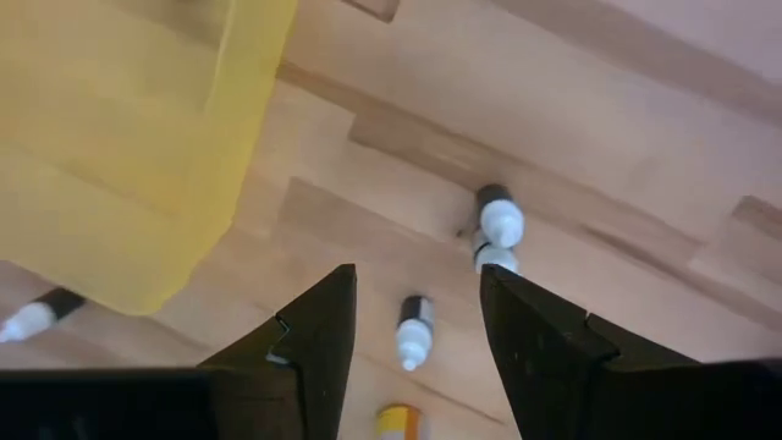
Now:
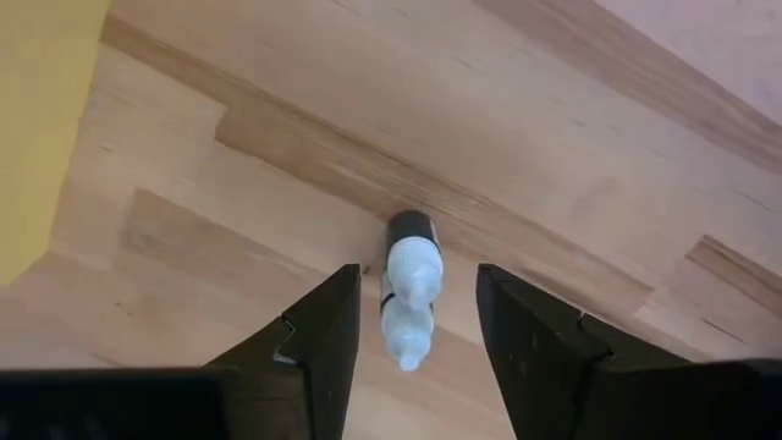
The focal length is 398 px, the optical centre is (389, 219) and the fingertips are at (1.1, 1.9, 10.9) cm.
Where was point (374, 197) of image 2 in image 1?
[464, 174]
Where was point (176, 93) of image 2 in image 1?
[322, 108]
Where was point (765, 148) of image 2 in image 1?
out of view
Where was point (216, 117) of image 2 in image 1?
[349, 123]
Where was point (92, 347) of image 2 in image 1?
[255, 295]
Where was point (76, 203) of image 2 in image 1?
[250, 190]
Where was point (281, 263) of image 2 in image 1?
[393, 228]
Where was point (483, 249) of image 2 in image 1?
[553, 213]
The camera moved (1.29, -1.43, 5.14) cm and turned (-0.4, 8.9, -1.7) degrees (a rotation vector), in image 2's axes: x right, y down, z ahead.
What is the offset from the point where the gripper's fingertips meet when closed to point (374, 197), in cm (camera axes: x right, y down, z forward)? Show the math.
Match in image 1: (464, 174)
Lens distortion: small
With the camera's turn undone = (464, 174) rotated by (0.4, -8.9, 1.7) degrees = (403, 173)
Shift in x = 403 - 374 = 29 px
Pixels from centre = 403 - 389 = 14 px
Depth = (focal length · move right - pixels from centre · move ahead) / shift = (398 · 1.29 - 14 · 5.14) / 29 = (513.42 - 71.96) / 29 = 441.46 / 29 = 15.2 cm
Right of the camera = (x - centre x) · depth / focal length = (374 - 389) · 15.2 / 398 = -0.6 cm
Down from the camera = (y - centre y) · depth / focal length = (197 - 219) · 15.2 / 398 = -0.8 cm
From the fingertips = (right, down, depth) - fingertips = (-0.6, -0.8, 15.2) - (1.1, 1.9, 10.9) = (-1.7, -2.7, 4.3) cm
Between the fingers? no
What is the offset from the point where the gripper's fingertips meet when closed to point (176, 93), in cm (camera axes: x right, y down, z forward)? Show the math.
Match in image 1: (322, 108)
Lens distortion: small
With the camera's turn undone = (322, 108) rotated by (0.4, -8.9, 1.7) degrees = (260, 98)
Shift in x = 260 - 176 = 84 px
Pixels from centre = 260 - 389 = -129 px
Depth = (focal length · move right - pixels from centre · move ahead) / shift = (398 · 1.29 - (-129) · 5.14) / 84 = (513.42 - (-663.06)) / 84 = 1176.48 / 84 = 14.0 cm
Right of the camera = (x - centre x) · depth / focal length = (176 - 389) · 14.0 / 398 = -7.5 cm
Down from the camera = (y - centre y) · depth / focal length = (93 - 219) · 14.0 / 398 = -4.4 cm
From the fingertips = (right, down, depth) - fingertips = (-7.5, -4.4, 14.0) - (1.1, 1.9, 10.9) = (-8.6, -6.3, 3.1) cm
Between the fingers? no
